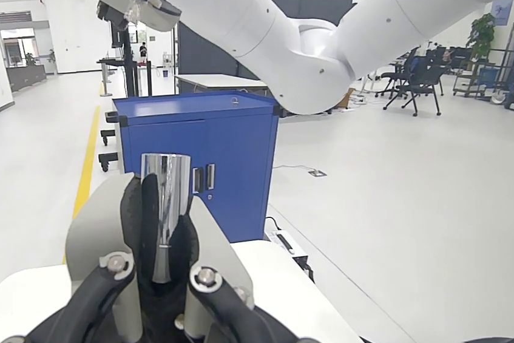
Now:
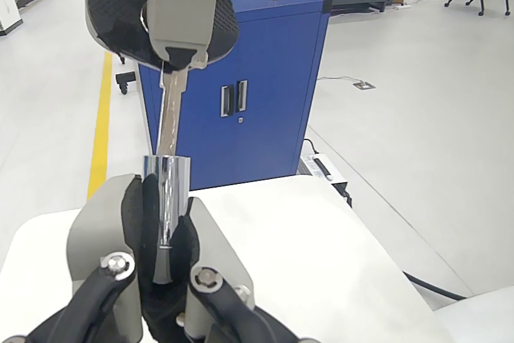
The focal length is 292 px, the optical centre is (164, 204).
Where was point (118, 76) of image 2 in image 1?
[101, 155]
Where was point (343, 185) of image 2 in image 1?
[304, 258]
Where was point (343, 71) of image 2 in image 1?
[299, 161]
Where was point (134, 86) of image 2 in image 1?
[115, 165]
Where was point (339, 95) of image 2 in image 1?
[297, 181]
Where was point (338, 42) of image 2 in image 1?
[293, 138]
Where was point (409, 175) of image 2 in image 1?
[363, 250]
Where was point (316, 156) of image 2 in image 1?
[279, 232]
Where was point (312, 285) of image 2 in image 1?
hidden
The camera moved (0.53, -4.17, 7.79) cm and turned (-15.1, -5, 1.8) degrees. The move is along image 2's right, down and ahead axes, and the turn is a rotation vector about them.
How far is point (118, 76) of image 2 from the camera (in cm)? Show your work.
In image 1: (101, 155)
Lens distortion: small
Without the rotation = (101, 155) rotated by (15.1, 5, -1.8) degrees = (120, 73)
Shift in y = 73 − 76 = -3 px, too small to triangulate
Estimated depth ≈ 246.0 cm
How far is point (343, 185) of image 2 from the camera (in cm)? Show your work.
In image 1: (304, 258)
Lens distortion: small
Without the rotation = (304, 258) rotated by (15.1, 5, -1.8) degrees = (335, 176)
Shift in y = 176 − 185 = -9 px, too small to triangulate
Estimated depth ≈ 131.2 cm
